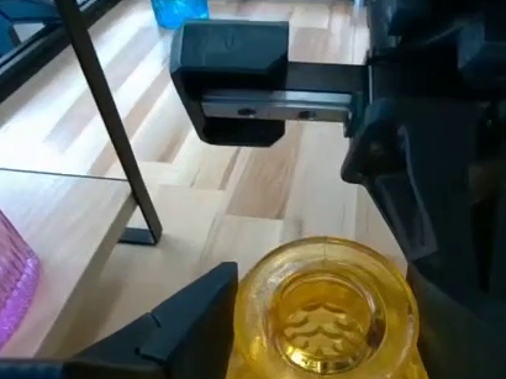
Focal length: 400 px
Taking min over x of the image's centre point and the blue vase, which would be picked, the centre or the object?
The object

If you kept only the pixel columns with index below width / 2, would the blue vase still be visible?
Yes

